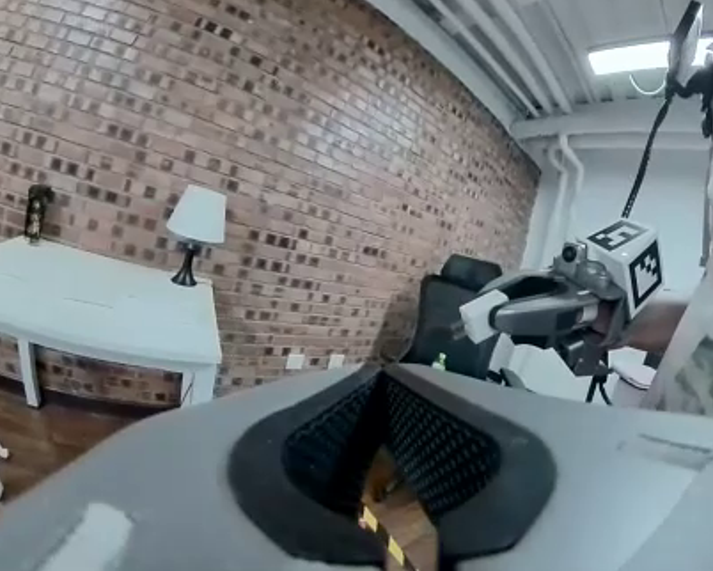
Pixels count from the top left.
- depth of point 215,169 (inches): 37.0
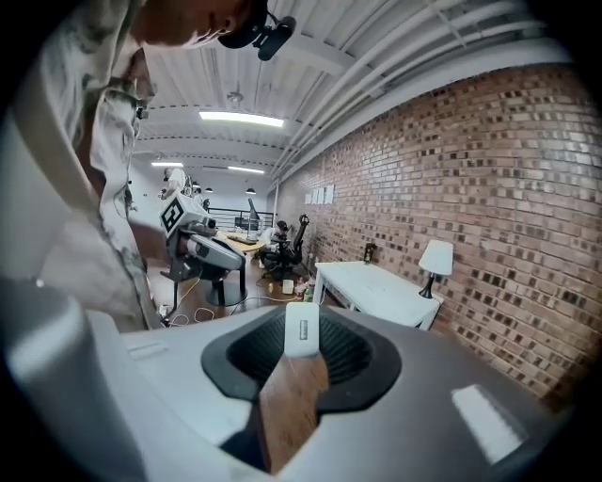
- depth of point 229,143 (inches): 128.7
